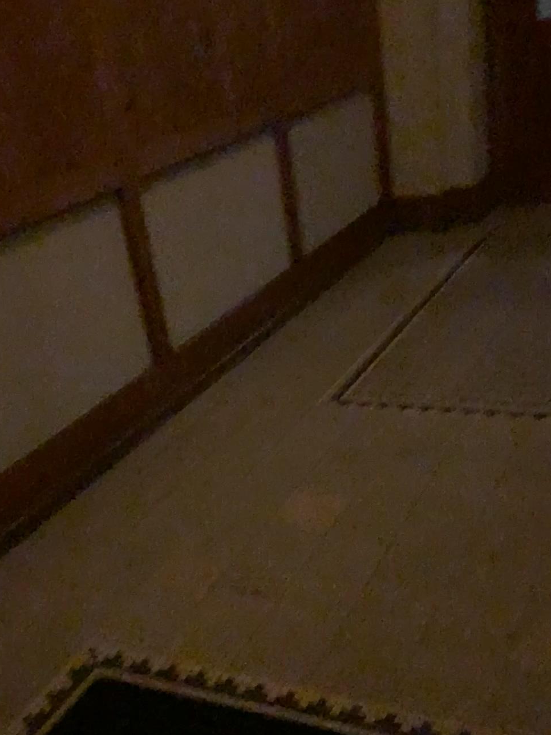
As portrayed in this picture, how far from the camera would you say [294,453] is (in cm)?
301

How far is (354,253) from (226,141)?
4.55 ft

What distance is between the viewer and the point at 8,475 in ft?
9.10

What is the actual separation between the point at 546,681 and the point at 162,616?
3.13ft

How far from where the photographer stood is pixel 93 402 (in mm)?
3148

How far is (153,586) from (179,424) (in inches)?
39.3

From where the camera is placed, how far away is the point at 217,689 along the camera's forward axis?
2012mm

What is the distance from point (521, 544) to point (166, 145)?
196cm

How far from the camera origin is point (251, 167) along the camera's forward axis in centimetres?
405

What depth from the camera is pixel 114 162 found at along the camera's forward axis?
316 cm

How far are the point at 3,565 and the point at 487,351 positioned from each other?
2003 millimetres

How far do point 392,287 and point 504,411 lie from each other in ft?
4.94

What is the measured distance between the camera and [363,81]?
5093 millimetres

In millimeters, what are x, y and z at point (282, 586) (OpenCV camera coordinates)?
(16, 572, 2352)

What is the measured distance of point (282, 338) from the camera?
404cm

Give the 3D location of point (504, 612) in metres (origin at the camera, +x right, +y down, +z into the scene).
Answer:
(0.55, 0.59, 2.14)

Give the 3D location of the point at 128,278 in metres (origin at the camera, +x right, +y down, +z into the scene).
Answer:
(-0.53, -0.32, 3.28)

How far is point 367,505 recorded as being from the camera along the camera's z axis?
2.66 meters
